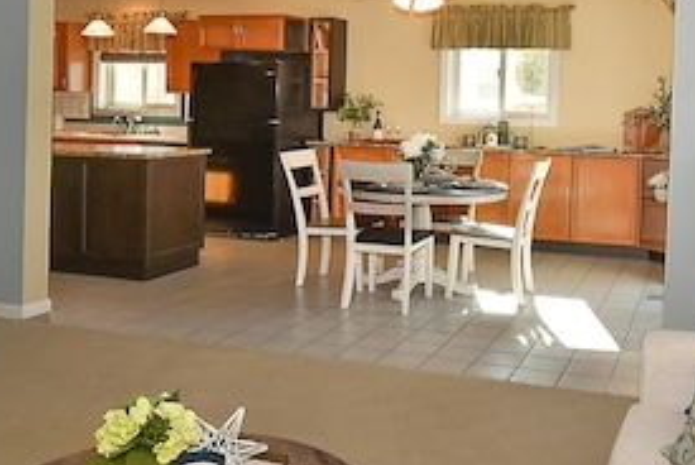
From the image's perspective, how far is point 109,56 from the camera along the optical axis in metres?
11.8

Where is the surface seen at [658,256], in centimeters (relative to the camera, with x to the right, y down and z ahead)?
(267, 21, 881)

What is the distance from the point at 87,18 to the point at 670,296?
9051 millimetres

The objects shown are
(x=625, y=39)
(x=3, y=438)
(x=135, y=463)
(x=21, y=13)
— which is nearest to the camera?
(x=135, y=463)

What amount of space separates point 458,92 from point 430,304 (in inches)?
158

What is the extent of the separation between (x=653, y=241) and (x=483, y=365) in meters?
4.13

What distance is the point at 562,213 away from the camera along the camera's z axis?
914 centimetres

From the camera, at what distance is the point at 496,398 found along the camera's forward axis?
4.56m

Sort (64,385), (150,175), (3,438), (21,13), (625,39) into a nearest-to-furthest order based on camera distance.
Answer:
(3,438) < (64,385) < (21,13) < (150,175) < (625,39)

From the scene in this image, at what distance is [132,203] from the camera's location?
749cm

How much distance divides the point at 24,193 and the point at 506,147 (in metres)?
4.78

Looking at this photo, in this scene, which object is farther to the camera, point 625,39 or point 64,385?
point 625,39

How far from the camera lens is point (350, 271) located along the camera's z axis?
6635mm

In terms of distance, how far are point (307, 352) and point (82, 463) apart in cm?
300

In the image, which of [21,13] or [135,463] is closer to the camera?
[135,463]

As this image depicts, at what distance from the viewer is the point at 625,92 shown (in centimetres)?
945

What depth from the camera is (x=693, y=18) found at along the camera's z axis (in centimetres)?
446

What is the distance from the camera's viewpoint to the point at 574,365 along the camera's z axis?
16.9 ft

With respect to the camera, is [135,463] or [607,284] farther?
[607,284]

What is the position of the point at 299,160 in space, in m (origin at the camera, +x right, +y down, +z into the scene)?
(-0.32, -0.49, 7.30)

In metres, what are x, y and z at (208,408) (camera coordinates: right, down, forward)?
(-0.58, 0.74, 4.37)

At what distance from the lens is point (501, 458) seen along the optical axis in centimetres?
373

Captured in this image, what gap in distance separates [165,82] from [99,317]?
5.63 meters
